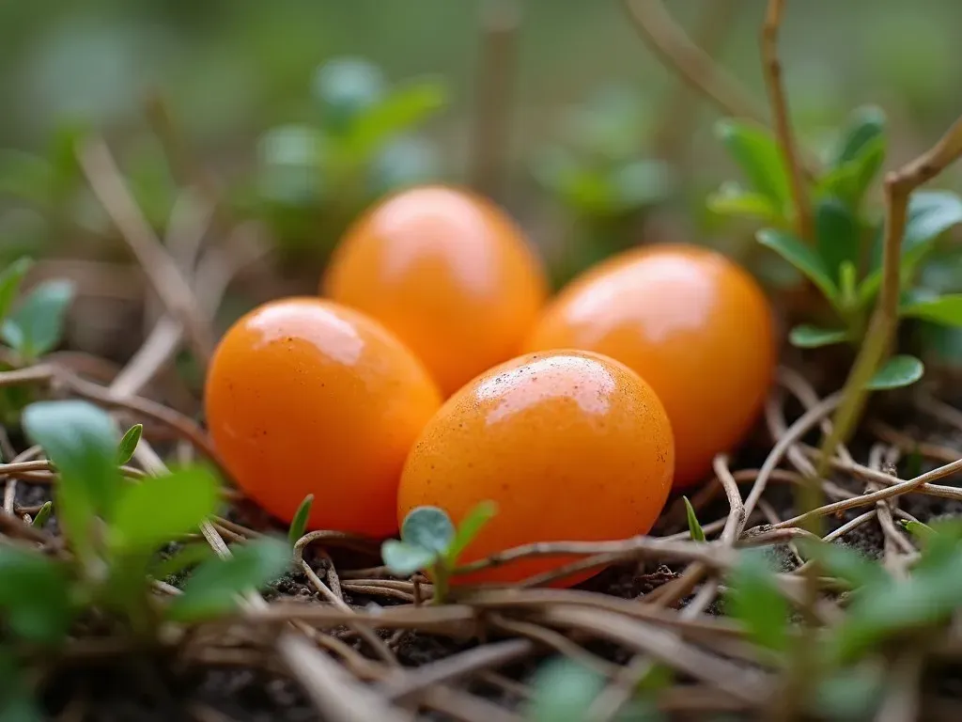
Which has the lower depth value, the green leaf near [78, 449] or the point at [294, 253]?

The green leaf near [78, 449].

Which has the lower depth value, the point at [437, 364] or the cluster of orange egg near [490, 384]?

The cluster of orange egg near [490, 384].

Which has the lower depth value, the point at [712, 238] or the point at [502, 602]?

The point at [502, 602].

Estimate the real-world distance between the point at [437, 364] and the green leaf near [78, 449]. No need to be exact.

About 50 millimeters.

How far does the cluster of orange egg near [490, 384] sit from the point at [294, 253]? No need to be exact.

About 65 millimeters.

Distance from the point at [712, 238] to the orange egg near [546, 458]? No need to be exact.

About 71 millimeters.

